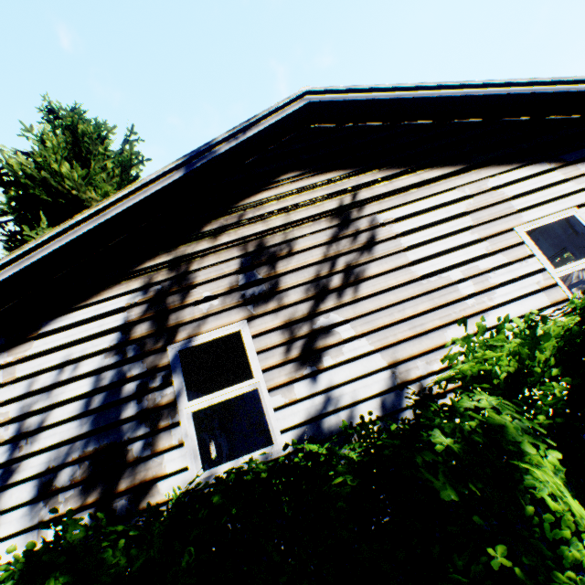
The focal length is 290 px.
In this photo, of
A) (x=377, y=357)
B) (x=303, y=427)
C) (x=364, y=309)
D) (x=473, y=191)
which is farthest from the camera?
(x=473, y=191)

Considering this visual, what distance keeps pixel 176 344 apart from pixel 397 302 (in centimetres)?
288

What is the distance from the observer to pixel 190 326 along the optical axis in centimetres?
379

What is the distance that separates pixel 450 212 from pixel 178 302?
13.5 ft

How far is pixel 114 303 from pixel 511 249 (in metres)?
5.49

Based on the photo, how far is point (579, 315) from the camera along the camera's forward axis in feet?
6.07

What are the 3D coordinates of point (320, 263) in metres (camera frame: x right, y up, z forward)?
(0.39, 0.40, 4.08)

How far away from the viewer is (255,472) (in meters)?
1.54

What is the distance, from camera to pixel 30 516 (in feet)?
9.98

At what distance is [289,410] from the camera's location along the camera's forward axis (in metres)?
3.35

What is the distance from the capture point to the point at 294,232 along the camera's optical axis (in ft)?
14.1

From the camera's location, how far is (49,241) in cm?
375

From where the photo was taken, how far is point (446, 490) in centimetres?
117

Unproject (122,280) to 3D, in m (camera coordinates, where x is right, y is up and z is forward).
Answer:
(-2.39, 0.17, 4.11)

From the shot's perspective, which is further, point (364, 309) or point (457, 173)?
point (457, 173)

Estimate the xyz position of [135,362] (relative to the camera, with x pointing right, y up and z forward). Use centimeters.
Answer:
(-195, -87, 364)

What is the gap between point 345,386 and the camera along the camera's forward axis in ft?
11.2

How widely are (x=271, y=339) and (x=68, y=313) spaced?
9.15 feet

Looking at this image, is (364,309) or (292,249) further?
(292,249)

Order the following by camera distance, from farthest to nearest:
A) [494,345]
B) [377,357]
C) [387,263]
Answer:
1. [387,263]
2. [377,357]
3. [494,345]

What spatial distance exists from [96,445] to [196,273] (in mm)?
2309

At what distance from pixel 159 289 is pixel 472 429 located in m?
3.79
